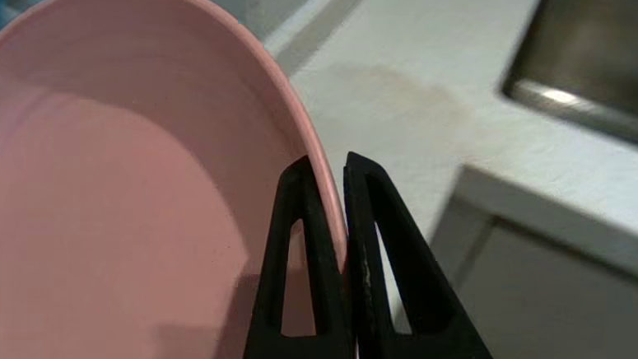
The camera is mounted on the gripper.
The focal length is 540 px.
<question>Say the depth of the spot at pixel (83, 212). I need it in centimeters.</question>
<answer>It's about 18.6 cm away.</answer>
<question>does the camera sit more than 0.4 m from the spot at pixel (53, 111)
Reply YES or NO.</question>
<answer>NO</answer>
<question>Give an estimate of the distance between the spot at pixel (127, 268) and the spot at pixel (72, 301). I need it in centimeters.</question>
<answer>Estimated: 2.8 cm.</answer>
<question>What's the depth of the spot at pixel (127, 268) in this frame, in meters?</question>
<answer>0.176 m or so.</answer>
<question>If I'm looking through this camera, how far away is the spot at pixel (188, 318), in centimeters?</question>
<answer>Around 16.2 cm.</answer>
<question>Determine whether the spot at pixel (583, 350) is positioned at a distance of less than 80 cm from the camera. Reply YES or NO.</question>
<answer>YES</answer>
